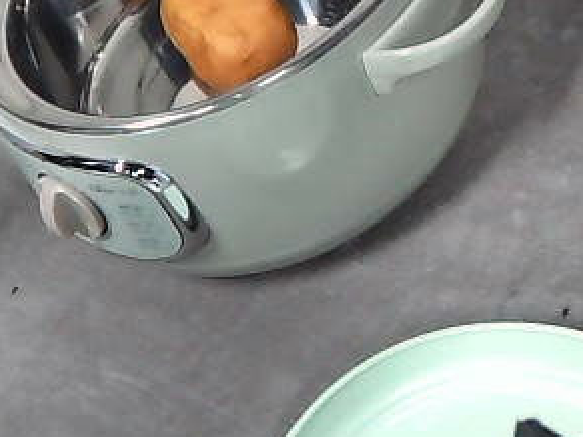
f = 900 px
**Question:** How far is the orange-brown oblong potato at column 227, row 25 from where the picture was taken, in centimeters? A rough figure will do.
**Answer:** Somewhere near 44 cm.

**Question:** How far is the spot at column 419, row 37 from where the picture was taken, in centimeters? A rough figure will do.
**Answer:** Somewhere near 38 cm.

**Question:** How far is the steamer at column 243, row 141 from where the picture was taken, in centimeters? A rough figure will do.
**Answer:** Somewhere near 37 cm.

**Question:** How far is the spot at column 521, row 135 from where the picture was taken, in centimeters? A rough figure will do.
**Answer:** Somewhere near 47 cm.

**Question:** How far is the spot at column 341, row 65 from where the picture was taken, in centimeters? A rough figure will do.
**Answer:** Somewhere near 36 cm.

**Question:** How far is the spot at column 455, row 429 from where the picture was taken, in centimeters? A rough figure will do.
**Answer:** Somewhere near 39 cm.

